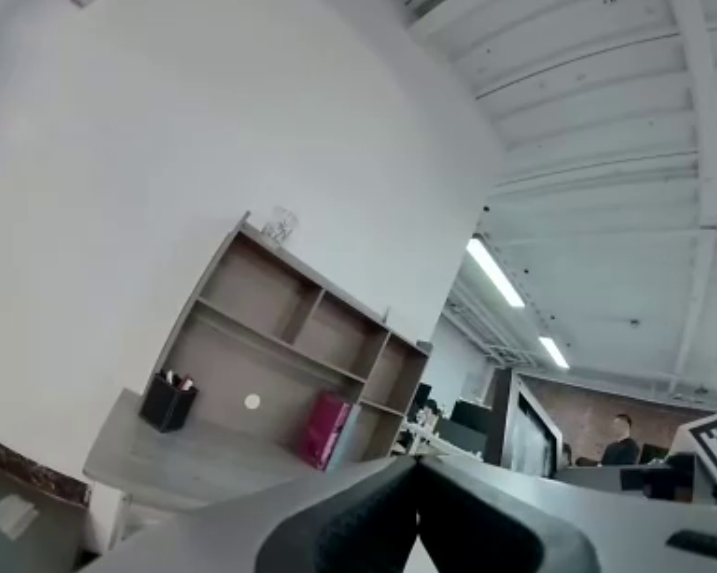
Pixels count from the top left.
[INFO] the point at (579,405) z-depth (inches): 155.3
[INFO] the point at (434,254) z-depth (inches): 53.8
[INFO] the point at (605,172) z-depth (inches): 59.7
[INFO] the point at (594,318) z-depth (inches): 111.0
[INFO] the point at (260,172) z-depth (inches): 36.7
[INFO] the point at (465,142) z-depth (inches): 60.8
